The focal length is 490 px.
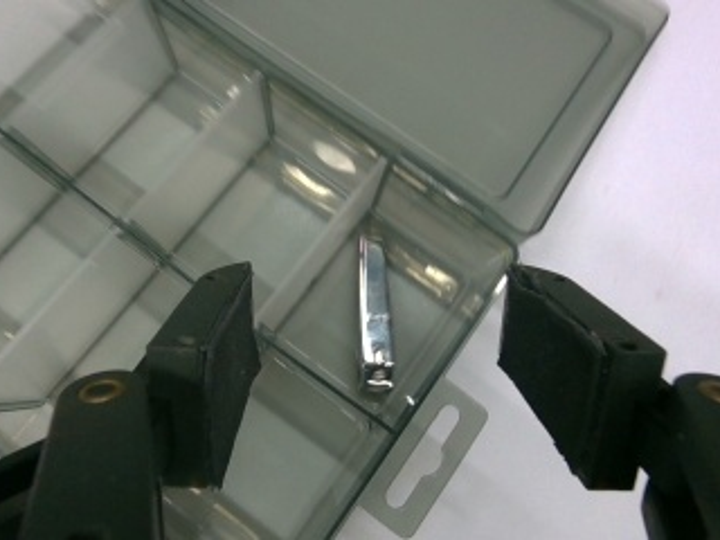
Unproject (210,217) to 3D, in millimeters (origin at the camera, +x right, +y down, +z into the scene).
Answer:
(-56, -20, 179)

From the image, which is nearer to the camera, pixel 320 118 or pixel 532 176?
pixel 320 118

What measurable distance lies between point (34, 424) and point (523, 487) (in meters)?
0.168

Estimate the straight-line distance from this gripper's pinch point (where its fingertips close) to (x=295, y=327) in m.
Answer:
0.069

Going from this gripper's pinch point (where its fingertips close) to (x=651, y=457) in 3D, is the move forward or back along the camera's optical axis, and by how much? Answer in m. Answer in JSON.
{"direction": "back", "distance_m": 0.042}

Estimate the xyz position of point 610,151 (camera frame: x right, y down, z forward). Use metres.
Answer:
(0.101, -0.048, 0.202)

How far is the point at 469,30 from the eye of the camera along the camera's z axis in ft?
0.673

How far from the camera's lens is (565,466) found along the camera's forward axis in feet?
0.571

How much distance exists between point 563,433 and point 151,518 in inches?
2.63

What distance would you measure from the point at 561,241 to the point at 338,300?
0.089 m

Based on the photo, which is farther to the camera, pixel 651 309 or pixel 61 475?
pixel 651 309

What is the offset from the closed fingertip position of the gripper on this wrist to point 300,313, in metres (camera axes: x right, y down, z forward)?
(-0.025, 0.009, 0.063)

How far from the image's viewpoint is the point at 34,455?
6.1 centimetres

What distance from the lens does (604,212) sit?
196mm

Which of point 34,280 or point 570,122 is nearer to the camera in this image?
point 34,280

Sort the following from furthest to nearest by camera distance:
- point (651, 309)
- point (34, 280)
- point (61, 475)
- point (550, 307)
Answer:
1. point (651, 309)
2. point (34, 280)
3. point (550, 307)
4. point (61, 475)

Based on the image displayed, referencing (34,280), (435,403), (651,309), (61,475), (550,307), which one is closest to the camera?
(61,475)

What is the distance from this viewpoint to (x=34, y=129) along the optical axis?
14.7 cm

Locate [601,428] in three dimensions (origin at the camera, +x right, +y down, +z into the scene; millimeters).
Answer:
(36, 24, 75)

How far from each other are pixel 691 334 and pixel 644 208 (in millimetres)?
51

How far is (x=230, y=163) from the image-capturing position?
17.2 cm

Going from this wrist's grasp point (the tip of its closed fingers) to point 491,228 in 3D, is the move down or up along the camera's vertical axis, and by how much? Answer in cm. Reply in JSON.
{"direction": "up", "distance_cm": 2.1}

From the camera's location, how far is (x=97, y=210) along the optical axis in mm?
176

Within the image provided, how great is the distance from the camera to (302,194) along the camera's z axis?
18.5 centimetres

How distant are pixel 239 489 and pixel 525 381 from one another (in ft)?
0.359

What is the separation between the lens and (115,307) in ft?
0.535
